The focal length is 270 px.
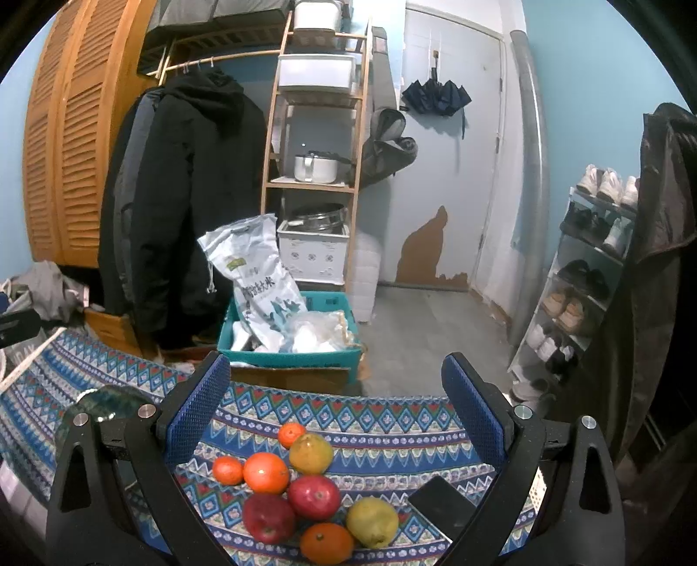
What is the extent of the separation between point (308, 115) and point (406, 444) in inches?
44.09

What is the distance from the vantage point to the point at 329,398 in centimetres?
45.2

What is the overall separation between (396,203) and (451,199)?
14.82 inches

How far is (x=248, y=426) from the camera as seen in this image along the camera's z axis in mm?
384

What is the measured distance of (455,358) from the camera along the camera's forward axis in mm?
97

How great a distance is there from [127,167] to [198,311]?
0.480m

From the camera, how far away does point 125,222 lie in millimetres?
548

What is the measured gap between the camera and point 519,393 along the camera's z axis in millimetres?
880

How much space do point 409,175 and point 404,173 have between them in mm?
35

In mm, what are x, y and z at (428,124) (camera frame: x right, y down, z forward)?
(551, -945, 1347)

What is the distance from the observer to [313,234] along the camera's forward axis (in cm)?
79.3

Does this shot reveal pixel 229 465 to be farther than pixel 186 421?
Yes

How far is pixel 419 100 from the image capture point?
3.997 feet

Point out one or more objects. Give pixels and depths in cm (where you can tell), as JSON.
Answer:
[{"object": "black phone", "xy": [442, 507]}, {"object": "patterned tablecloth", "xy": [392, 418], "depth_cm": 42.3}]

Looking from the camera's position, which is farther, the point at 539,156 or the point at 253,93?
the point at 539,156

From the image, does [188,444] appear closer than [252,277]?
Yes

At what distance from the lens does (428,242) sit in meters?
1.675

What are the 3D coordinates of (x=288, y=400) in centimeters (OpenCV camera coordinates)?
(-8.6, 21.0, 43.8)
